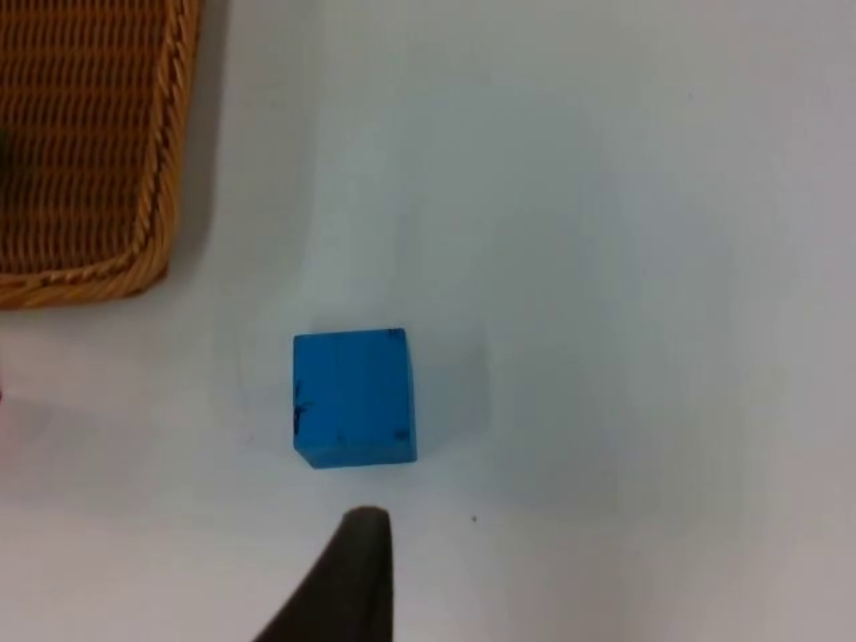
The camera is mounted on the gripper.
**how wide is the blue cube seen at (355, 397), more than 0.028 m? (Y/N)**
Y

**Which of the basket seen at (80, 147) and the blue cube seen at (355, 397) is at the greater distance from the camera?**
the basket

